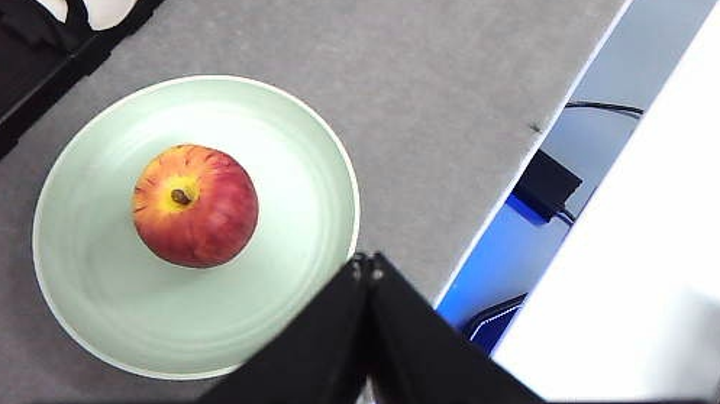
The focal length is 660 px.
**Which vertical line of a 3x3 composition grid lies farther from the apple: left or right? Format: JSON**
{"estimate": "right"}

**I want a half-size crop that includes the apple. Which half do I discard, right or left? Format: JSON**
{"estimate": "right"}

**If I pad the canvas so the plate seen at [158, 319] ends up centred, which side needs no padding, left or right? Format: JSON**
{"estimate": "right"}

